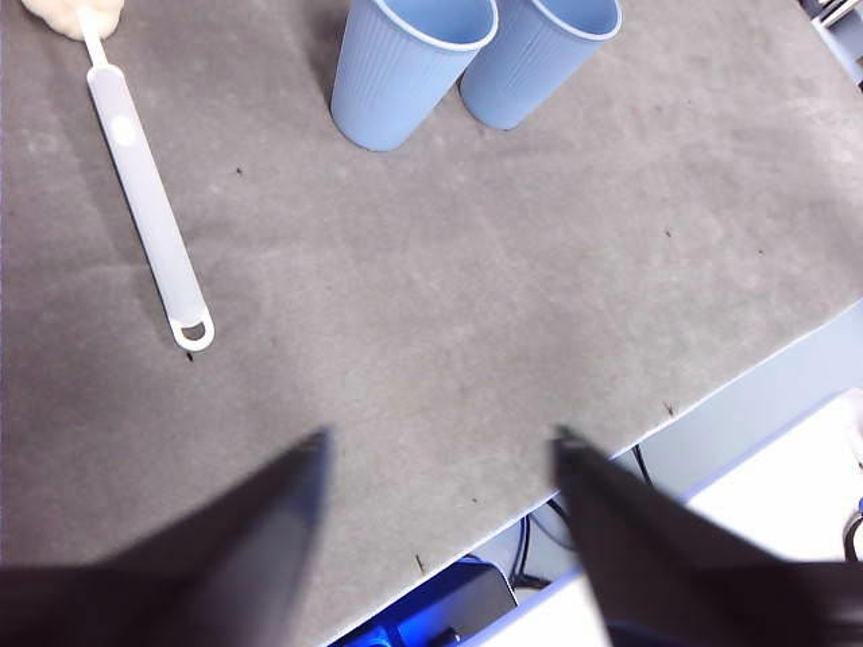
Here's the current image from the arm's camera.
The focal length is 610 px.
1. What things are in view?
Two blue cups, a white-handled tool with a cream-coloured head, a grey surface, dark gripper fingers, and some cables and a blue object beyond the edge.
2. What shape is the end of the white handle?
A rounded loop
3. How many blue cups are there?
Two
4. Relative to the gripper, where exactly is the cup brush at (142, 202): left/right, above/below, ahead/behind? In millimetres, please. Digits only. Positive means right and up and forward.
(-154, 19, 205)
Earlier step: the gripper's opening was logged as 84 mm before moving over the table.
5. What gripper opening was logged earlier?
The logged gripper opening was 84 mm.
